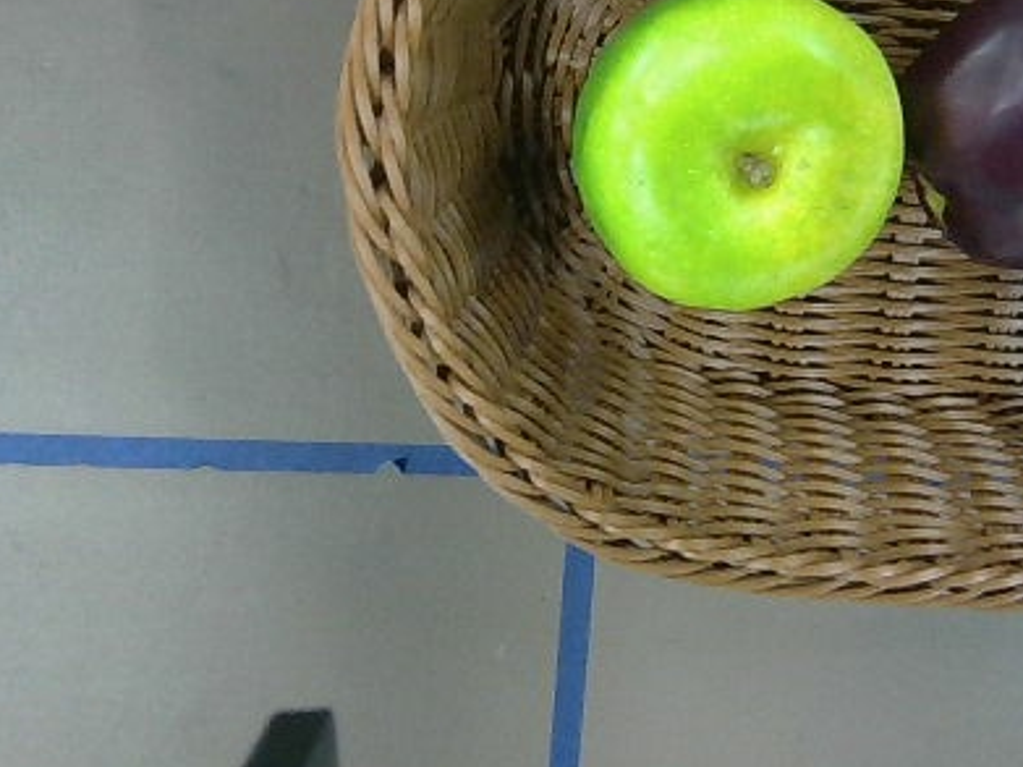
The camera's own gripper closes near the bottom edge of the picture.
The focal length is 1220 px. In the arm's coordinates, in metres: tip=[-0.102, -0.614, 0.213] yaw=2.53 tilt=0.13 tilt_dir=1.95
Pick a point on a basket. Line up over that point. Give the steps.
Basket: pixel (419, 265)
Where the gripper would land: (582, 385)
Error right in the image: about -0.040 m
Error up in the image: about 0.042 m
Image right, in the arm's axes = (cos(yaw), sin(yaw)) = (cos(2.53), sin(2.53)) = (-0.819, 0.574)
Image up, in the arm's axes = (-sin(yaw), cos(yaw)) = (-0.574, -0.819)
Move = error right * image right + error up * image up = -0.040 * (-0.819, 0.574) + 0.042 * (-0.574, -0.819) = (0.009, -0.057) m
Goal = tip + move = (-0.102, -0.614) + (0.009, -0.057) = (-0.093, -0.671) m
Length of the move = sqrt(0.009^2 + (-0.057)^2) = 0.058 m
Lined up already (within 0.02 m)? 0.058 >= 0.02, so no
